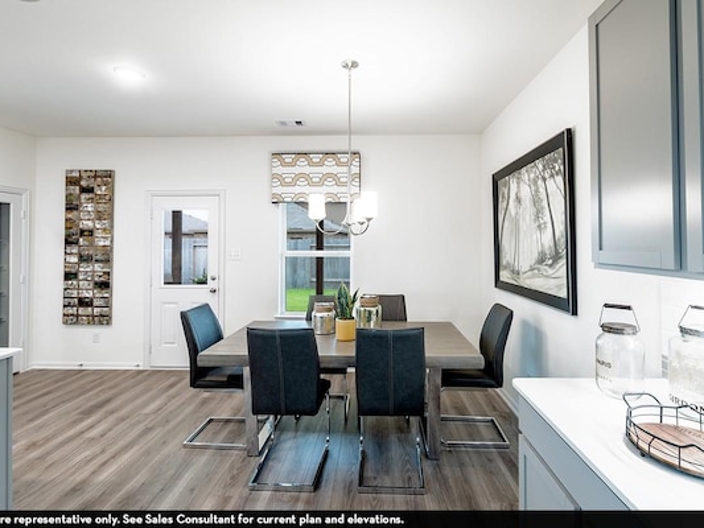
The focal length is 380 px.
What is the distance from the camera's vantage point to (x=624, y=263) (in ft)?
4.18

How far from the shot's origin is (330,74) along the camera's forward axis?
2.78 m

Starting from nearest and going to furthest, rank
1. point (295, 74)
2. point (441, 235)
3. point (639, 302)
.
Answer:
point (639, 302) → point (295, 74) → point (441, 235)

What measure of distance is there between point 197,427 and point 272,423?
640 mm

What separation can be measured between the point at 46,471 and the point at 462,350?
269 centimetres

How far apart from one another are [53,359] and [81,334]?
42cm

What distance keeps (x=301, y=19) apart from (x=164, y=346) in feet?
12.2

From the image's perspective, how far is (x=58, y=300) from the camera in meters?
4.48

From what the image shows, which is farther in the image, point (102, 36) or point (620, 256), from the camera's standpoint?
point (102, 36)

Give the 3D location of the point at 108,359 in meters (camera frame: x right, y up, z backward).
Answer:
(-2.77, -1.10, -4.43)

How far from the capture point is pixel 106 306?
14.5 feet

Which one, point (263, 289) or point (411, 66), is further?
point (263, 289)

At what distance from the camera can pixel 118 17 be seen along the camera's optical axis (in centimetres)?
217

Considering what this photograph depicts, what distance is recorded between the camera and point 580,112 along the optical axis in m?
2.16

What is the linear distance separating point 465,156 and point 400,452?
3082 mm

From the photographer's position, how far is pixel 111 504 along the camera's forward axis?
2.05 m

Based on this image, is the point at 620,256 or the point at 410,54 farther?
the point at 410,54

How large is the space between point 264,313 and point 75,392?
188cm

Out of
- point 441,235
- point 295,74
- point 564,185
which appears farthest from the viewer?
point 441,235

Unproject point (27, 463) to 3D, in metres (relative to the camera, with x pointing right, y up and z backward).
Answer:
(-2.06, -1.27, -2.48)

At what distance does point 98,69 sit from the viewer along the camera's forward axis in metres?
2.79

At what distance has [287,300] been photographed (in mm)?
4402

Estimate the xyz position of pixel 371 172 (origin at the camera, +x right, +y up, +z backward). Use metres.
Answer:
(0.23, 1.02, -4.19)
